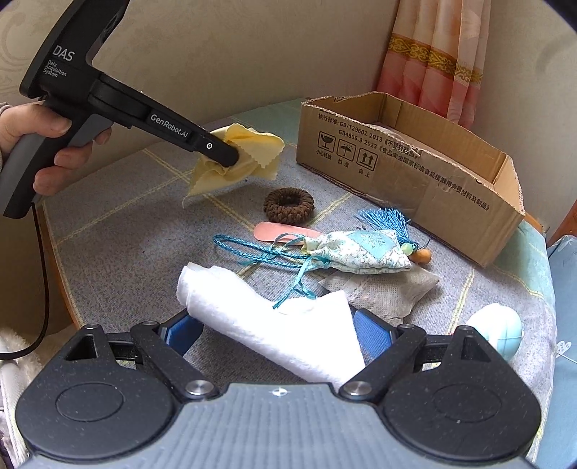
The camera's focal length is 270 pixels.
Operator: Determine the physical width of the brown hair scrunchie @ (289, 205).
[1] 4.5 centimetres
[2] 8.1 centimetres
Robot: 1
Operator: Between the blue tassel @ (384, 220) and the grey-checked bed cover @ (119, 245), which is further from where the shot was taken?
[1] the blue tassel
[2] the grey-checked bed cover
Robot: 1
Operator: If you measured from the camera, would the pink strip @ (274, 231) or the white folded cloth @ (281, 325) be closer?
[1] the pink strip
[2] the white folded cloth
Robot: 2
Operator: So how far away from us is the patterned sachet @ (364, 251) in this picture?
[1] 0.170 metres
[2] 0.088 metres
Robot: 1
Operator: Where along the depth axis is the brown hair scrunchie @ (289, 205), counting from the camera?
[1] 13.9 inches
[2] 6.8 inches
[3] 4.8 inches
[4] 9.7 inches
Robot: 4
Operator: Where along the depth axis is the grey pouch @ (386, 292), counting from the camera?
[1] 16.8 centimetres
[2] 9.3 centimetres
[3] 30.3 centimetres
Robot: 1
